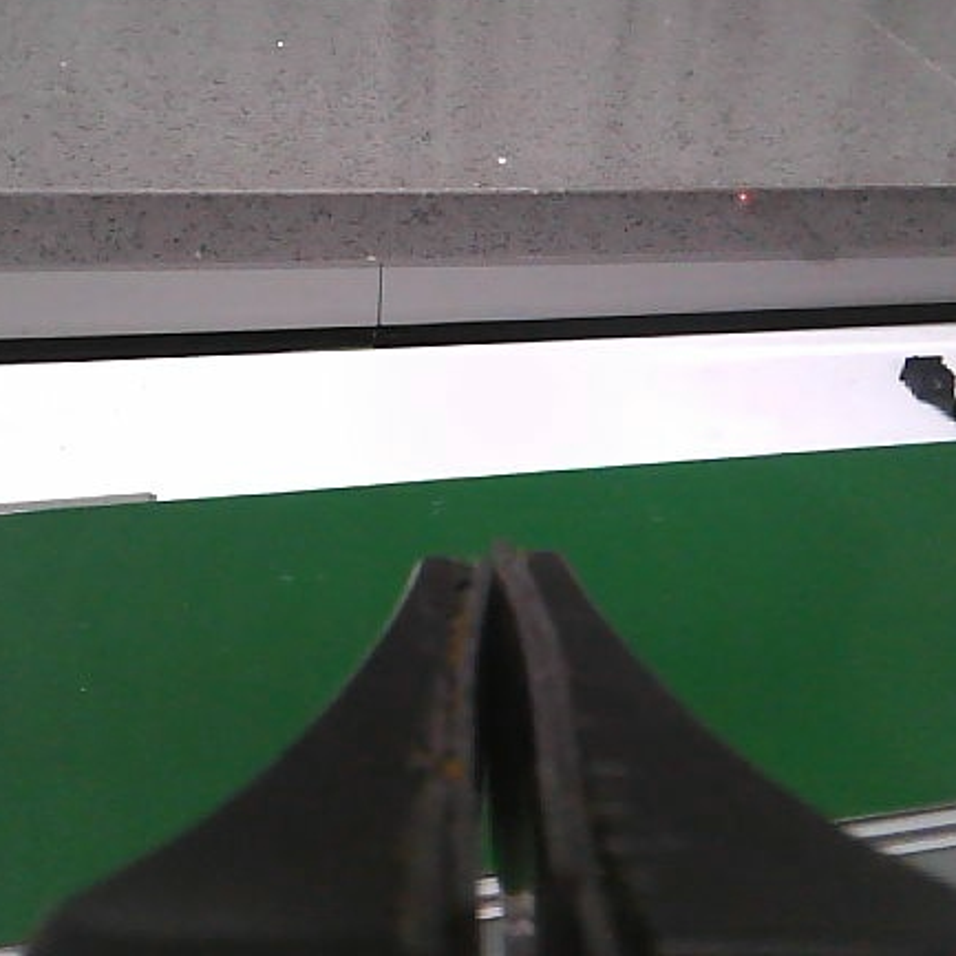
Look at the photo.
Question: The green conveyor belt sits on which side of the fingers, left or right?
[1] right
[2] left
Answer: [1]

Question: Along the gripper's forward direction, how far do the fingertips have left to the green conveyor belt?
[1] 10.4 cm
[2] 21.9 cm
Answer: [2]

